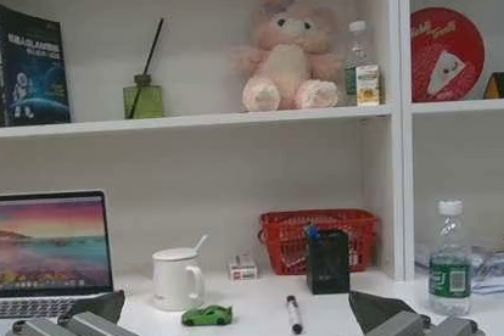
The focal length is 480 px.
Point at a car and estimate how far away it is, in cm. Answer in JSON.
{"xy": [207, 315], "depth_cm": 75.6}
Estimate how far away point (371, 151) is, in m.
1.061
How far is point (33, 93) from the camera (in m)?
1.055
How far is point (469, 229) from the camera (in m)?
0.961
